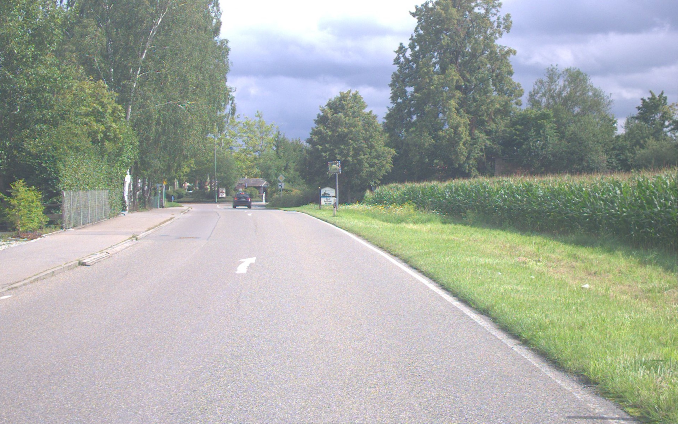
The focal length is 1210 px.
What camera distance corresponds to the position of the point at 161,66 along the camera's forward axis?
216 feet

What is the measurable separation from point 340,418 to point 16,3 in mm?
34355

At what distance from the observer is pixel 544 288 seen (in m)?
18.5

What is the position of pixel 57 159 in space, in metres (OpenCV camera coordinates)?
(-8.94, -1.53, 38.71)

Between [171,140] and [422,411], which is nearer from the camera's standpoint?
[422,411]

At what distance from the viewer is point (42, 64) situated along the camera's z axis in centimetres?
4024

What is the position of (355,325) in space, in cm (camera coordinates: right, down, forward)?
(21, 134, 1391)

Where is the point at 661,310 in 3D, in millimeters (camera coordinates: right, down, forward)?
(4286, 1347, 15942)

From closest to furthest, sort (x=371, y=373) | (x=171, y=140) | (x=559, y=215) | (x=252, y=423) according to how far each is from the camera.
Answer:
(x=252, y=423)
(x=371, y=373)
(x=559, y=215)
(x=171, y=140)

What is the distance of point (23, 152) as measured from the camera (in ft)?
134

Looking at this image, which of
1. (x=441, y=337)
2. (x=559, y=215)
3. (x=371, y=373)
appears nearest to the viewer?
(x=371, y=373)

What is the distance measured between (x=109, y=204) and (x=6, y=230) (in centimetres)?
1004

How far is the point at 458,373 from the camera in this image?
33.6 feet

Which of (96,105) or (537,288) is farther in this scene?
(96,105)

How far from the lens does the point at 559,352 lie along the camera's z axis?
10864 millimetres

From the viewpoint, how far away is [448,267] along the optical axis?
22.7 metres

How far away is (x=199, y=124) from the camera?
67.5 meters

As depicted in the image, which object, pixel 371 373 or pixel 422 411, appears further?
pixel 371 373

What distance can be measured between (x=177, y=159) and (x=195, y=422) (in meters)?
72.6

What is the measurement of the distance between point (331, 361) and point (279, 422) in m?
2.85

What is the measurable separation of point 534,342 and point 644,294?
752 centimetres

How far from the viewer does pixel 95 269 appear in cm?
2332

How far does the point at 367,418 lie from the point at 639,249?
70.4 feet
